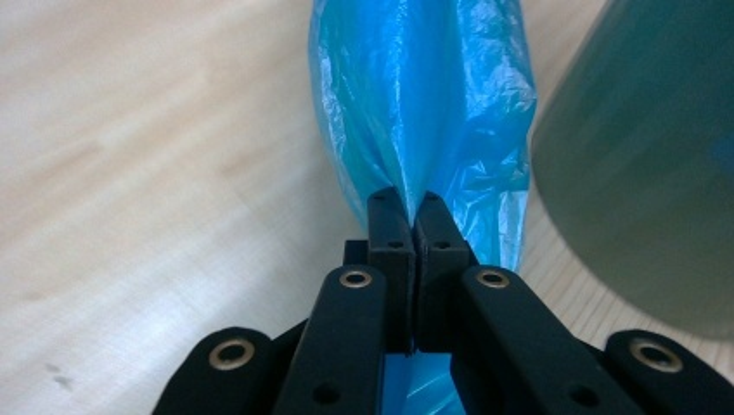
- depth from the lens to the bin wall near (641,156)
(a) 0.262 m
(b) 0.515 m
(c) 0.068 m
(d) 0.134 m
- d
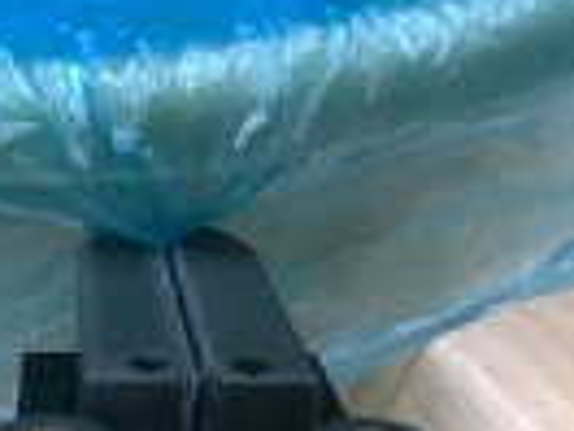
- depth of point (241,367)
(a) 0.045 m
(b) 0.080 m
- b
